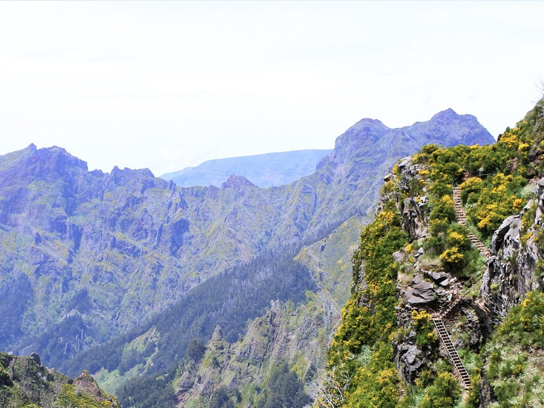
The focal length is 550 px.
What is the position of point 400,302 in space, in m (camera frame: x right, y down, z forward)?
(9.49, 6.99, 38.93)

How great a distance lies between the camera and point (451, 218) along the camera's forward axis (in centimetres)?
4060

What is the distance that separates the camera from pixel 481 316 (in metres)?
32.9

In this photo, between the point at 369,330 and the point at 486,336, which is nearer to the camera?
the point at 486,336

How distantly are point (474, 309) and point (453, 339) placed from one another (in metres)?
2.24

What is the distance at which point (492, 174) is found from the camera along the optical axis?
4369 centimetres

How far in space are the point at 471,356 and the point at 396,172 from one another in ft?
82.4

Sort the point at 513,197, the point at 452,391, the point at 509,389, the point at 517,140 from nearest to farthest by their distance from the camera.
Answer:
1. the point at 509,389
2. the point at 452,391
3. the point at 513,197
4. the point at 517,140

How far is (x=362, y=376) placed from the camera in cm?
4118

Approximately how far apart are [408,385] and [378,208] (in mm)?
23588

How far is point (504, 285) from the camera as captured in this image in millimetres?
31090

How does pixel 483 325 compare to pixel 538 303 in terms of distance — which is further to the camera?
pixel 483 325

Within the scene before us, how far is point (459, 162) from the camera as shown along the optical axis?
47.0 metres

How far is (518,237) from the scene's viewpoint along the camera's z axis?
1213 inches

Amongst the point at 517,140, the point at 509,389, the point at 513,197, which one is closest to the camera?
the point at 509,389

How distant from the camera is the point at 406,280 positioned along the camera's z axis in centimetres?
4004

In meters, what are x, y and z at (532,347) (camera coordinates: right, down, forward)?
(12.95, 6.97, 26.98)

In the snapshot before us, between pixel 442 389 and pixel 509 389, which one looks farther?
pixel 442 389

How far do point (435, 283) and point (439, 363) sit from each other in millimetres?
5660

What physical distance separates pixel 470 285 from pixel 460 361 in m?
5.14

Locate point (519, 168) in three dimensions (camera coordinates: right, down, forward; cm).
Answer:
(1894, -268, 4143)

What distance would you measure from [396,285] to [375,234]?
8556 millimetres

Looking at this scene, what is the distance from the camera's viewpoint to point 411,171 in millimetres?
50219
